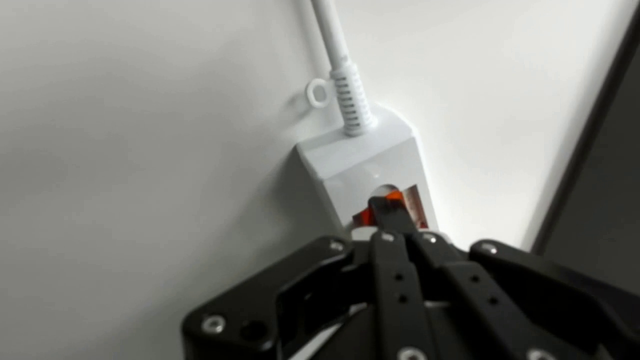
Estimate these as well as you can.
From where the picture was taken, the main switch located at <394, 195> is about 6.7 inches away.
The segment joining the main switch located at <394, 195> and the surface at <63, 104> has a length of 5.7 inches.
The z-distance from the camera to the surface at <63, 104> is 5.9 inches.
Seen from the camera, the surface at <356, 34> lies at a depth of 6.7 inches.
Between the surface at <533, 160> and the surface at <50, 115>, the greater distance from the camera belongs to the surface at <533, 160>.
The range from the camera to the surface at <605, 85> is 9.0 inches.
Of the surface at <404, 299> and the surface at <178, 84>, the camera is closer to the surface at <404, 299>.
